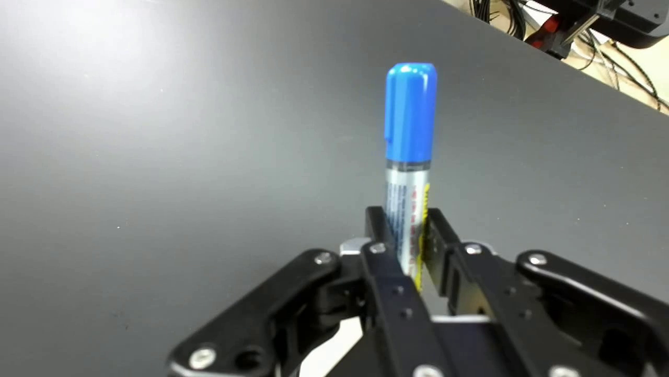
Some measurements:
closer to camera (the marker near (x=408, y=178) vs the spot at (x=512, y=177)) = the marker near (x=408, y=178)
closer to camera (the spot at (x=287, y=56) vs the blue cap near (x=412, y=112)) = the blue cap near (x=412, y=112)
closer to camera (the spot at (x=479, y=177) vs the spot at (x=319, y=254)) = the spot at (x=319, y=254)
closer to camera (the spot at (x=307, y=22) vs the spot at (x=462, y=357)) = the spot at (x=462, y=357)
the marker near (x=408, y=178) to the blue cap near (x=412, y=112) straight line = 0.026m
